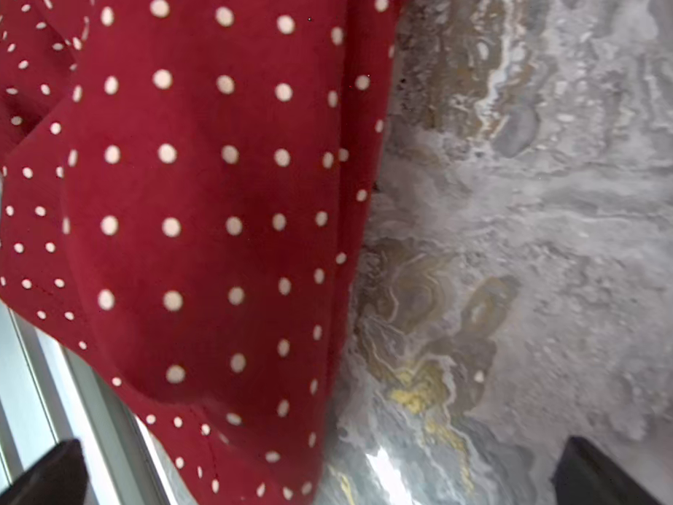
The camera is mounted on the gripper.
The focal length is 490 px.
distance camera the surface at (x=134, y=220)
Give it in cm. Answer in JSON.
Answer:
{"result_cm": 9.6}
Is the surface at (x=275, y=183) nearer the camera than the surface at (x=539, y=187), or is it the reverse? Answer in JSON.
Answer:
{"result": "surface at (x=275, y=183)"}
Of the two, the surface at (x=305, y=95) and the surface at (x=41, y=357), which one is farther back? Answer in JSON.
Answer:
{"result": "surface at (x=41, y=357)"}
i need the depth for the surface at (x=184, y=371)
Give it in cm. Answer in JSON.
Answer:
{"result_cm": 10.3}
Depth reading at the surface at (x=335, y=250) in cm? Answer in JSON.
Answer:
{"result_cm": 12.2}
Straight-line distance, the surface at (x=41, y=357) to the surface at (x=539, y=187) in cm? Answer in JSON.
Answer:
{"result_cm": 19.5}
